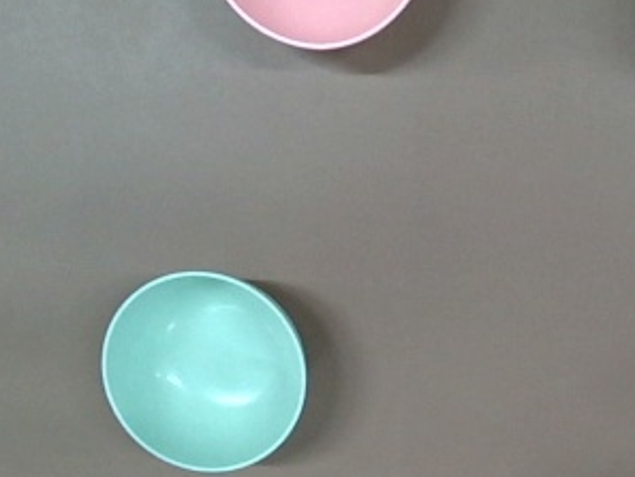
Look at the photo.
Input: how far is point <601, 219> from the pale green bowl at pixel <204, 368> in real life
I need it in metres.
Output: ~0.296 m
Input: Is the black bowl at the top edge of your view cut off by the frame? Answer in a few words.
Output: Yes, but it's pink, not black.
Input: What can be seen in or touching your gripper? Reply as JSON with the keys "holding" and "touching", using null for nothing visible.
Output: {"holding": null, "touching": null}
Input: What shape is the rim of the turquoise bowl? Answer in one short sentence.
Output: The rim of the turquoise bowl is round.
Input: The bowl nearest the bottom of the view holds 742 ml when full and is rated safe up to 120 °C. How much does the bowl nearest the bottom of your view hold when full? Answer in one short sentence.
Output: It holds 742 ml when full.
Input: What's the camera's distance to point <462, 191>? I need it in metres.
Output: ~0.554 m
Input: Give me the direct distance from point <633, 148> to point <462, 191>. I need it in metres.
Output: ~0.116 m
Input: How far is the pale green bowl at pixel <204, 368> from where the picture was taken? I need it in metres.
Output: ~0.602 m
